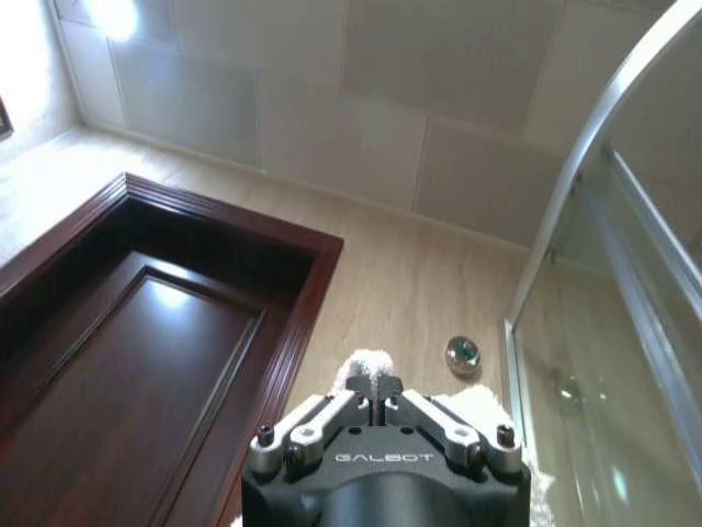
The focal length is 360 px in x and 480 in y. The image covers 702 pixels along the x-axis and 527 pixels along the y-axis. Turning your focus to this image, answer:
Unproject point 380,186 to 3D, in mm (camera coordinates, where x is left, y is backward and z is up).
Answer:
(-97, -1327, 234)

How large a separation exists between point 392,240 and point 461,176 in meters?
0.291

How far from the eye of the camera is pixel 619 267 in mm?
569

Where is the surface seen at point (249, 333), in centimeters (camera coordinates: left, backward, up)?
(31.2, -106.7, -14.1)

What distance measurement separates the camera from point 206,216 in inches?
46.79

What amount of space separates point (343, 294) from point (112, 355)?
64.7 cm

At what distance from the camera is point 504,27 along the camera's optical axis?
3.323ft

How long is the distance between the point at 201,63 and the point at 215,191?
0.347 m

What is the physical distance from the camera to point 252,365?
99.7 centimetres

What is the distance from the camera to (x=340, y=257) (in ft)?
3.837

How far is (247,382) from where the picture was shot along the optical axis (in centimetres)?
96.1

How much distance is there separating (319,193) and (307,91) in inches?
11.20

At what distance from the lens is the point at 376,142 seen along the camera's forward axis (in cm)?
125.6

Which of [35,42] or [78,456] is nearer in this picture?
[78,456]

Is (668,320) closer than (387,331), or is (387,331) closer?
(668,320)

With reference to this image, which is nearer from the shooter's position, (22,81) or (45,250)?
(45,250)

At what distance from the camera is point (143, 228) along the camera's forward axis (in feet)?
4.097

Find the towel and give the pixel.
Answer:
(365, 367)
